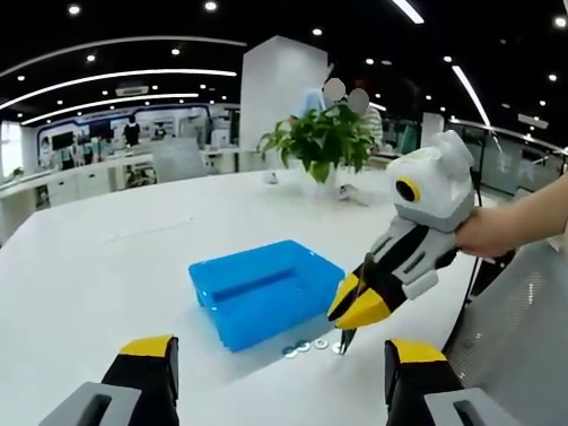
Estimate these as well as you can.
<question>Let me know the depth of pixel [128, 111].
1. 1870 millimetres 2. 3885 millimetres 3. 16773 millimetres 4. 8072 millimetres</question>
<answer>2</answer>
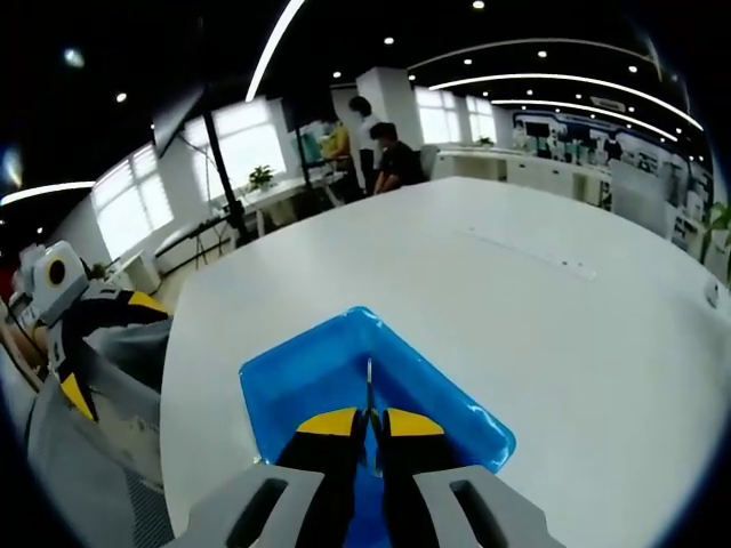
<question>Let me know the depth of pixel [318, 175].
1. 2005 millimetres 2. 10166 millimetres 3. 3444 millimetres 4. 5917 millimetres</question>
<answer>1</answer>
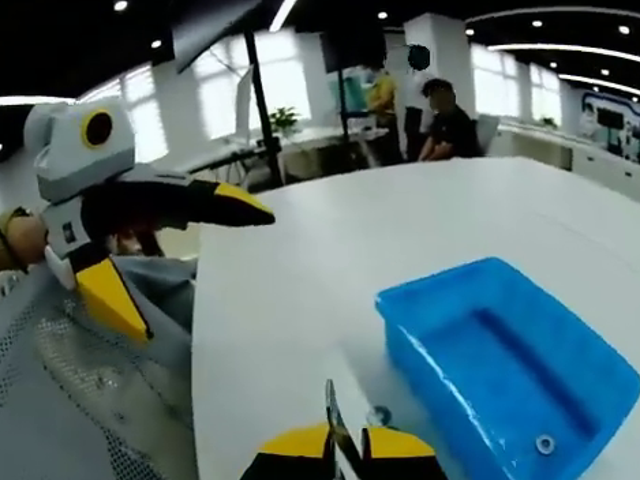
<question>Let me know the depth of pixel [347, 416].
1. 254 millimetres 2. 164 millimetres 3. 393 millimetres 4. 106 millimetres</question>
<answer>2</answer>
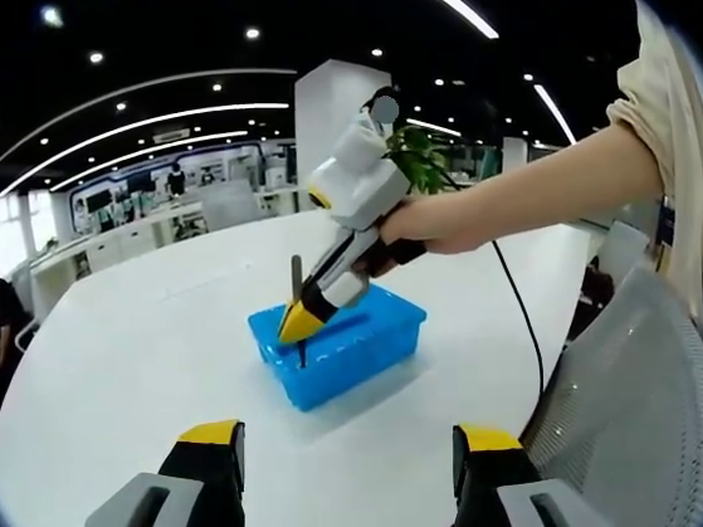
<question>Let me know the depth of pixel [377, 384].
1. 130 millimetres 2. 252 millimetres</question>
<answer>2</answer>
